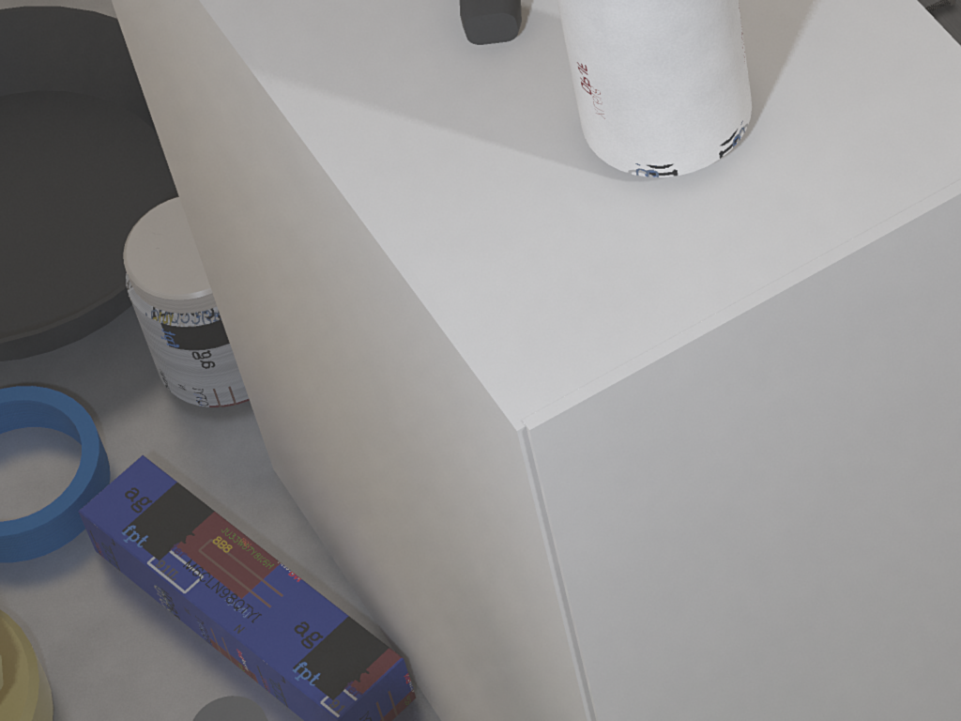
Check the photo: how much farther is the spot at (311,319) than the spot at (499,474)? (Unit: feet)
by 0.7 feet

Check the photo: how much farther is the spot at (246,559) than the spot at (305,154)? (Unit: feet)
by 1.4 feet

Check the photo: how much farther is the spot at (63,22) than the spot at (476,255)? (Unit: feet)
by 2.4 feet

